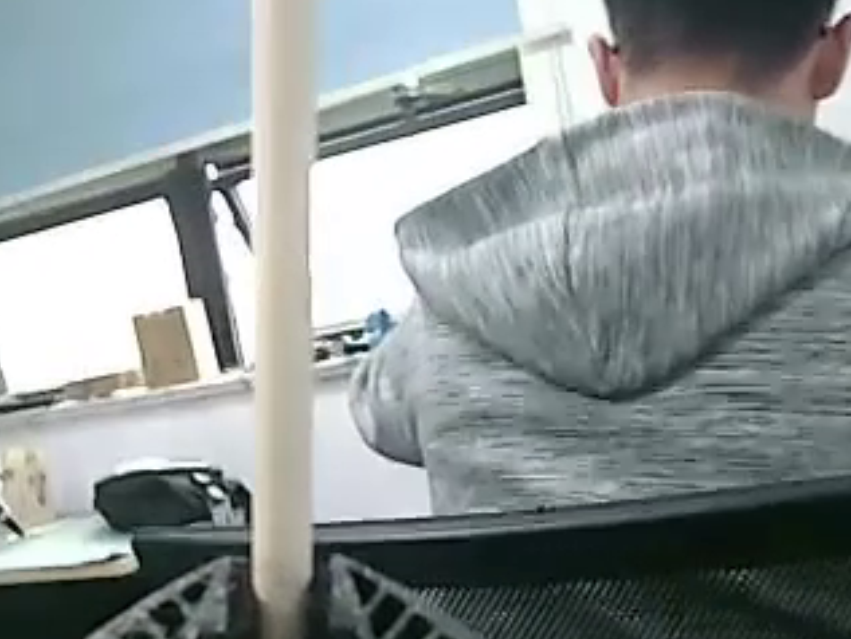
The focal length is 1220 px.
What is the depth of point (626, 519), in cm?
63.1
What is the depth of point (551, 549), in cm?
64.8
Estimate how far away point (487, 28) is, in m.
2.271
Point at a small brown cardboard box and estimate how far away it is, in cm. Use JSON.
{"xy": [178, 353], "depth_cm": 267.2}
